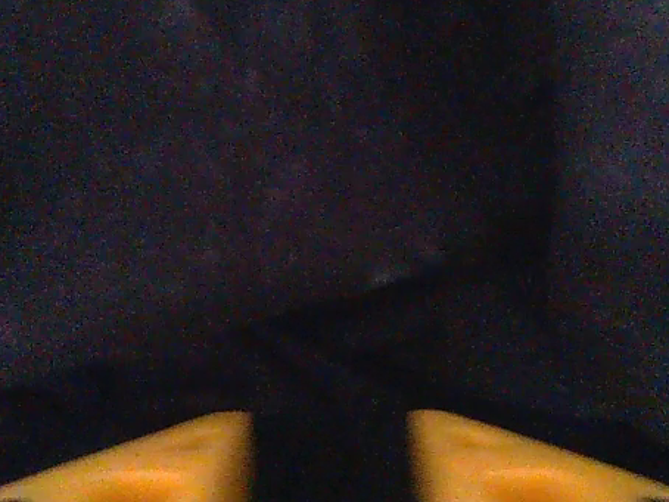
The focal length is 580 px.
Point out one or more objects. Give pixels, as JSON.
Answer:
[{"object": "black t-shirt", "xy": [295, 137]}]

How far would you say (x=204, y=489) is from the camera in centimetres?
6.8

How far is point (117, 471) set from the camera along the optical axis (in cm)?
7.2

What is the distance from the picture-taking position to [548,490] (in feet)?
0.235

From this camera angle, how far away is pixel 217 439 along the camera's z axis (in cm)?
8.2

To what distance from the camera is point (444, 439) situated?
0.265 feet

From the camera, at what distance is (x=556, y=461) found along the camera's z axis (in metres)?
0.073
